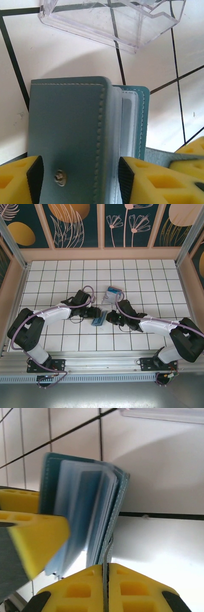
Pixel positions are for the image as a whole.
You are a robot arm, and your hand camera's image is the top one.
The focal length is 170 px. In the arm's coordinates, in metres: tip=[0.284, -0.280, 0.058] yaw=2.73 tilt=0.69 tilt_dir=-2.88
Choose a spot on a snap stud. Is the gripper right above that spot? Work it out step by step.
Snap stud: at (60, 176)
Where the gripper would land: (80, 164)
Gap right in the picture ≈ -0.009 m
Gap up in the picture ≈ -0.007 m
Picture right, in the arm's axes = (cos(yaw), sin(yaw)) = (cos(2.73), sin(2.73)) = (-0.916, 0.400)
Picture up, in the arm's axes = (-sin(yaw), cos(yaw)) = (-0.400, -0.916)
Move = gap right × picture right + gap up × picture up = -0.009 × (-0.916, 0.400) + (-0.007) × (-0.400, -0.916) = (0.011, 0.003) m
Target = tip + move = (0.284, -0.280) + (0.011, 0.003) = (0.295, -0.277) m
Length of the move = √(0.011² + 0.003²) = 0.011 m
Lined up (within 0.02 m)? 0.011 < 0.02, so yes
